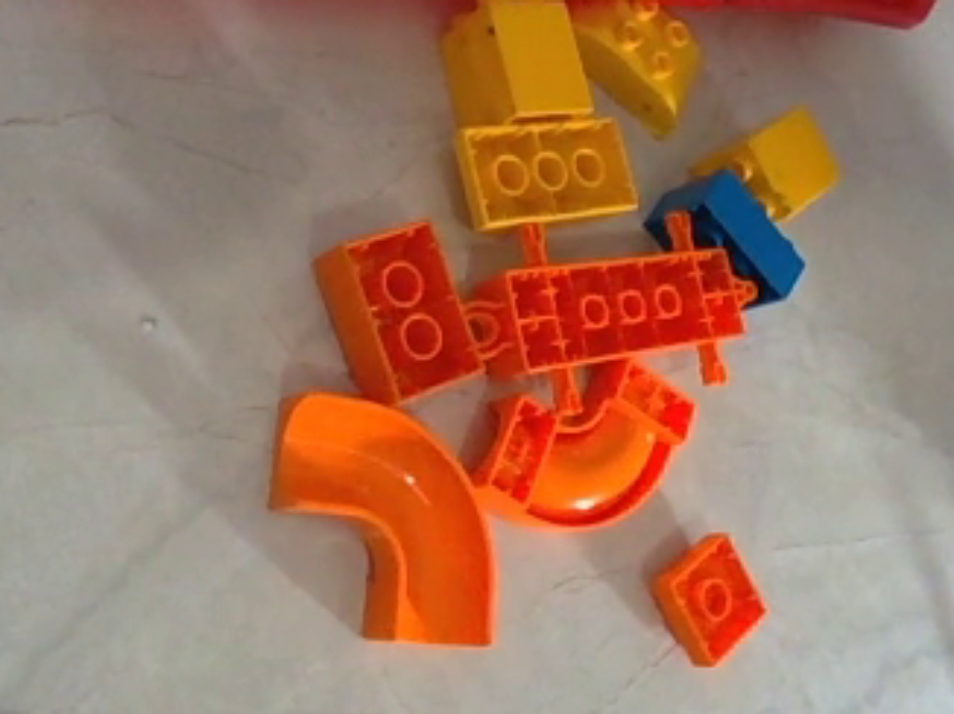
Q1. Suppose I rotate this shot 90° clockwise to make it portrait. Will the yellow brick at pixel [513, 62] sit higher or lower in the frame than the curved orange arch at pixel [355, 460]?
1) higher
2) lower
A1. 2

Q2. Turn this photo 90° to the right: does the blue brick at pixel [733, 223] end up below or above the curved orange arch?
1) above
2) below
A2. 2

Q3. From the camera's view, which way should the gripper move to reach the blue brick at pixel [733, 223]: right or left?
1) left
2) right
A3. 2

Q4. If the robot must leave behind whichever item appears nearer the bottom of the photo, which of the yellow brick at pixel [513, 62] or the blue brick at pixel [733, 223] does it take?
1) the yellow brick
2) the blue brick
A4. 1

